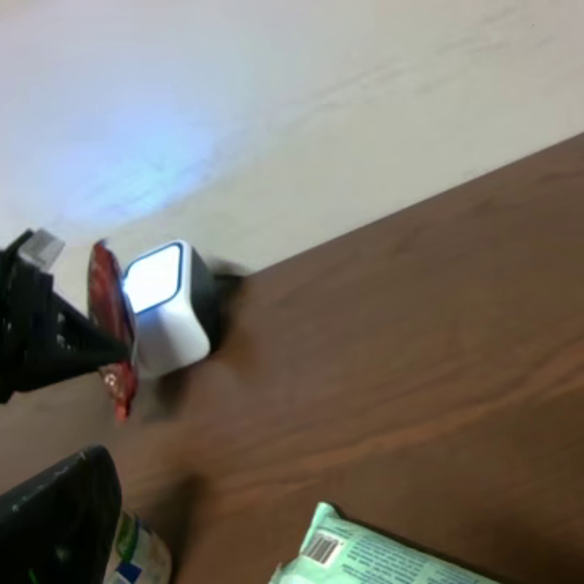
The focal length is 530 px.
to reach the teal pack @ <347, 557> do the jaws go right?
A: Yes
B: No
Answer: B
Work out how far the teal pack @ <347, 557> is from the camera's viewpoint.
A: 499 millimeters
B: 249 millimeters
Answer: B
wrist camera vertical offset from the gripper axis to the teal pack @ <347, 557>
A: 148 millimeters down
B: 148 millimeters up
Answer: A
